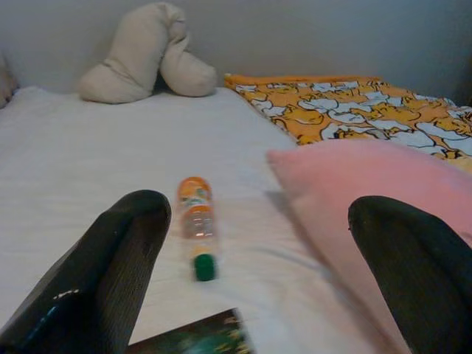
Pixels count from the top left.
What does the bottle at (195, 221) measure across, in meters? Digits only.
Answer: 0.046
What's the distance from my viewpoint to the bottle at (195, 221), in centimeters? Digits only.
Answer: 42.4
